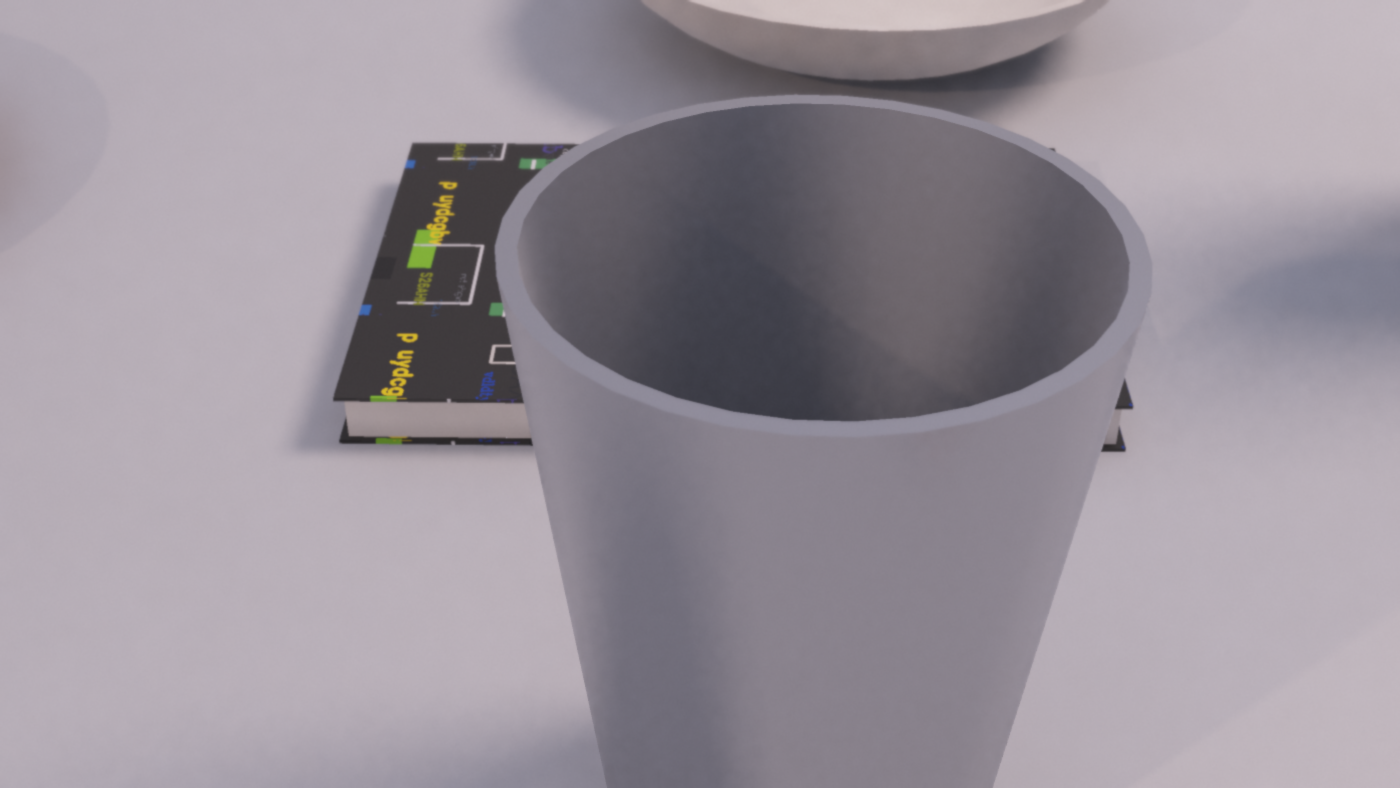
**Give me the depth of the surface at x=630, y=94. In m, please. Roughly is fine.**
Depth: 0.53 m.

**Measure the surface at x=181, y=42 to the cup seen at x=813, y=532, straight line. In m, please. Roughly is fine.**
Roughly 0.41 m in a straight line.

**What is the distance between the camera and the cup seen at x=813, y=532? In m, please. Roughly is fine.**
Looks like 0.22 m.

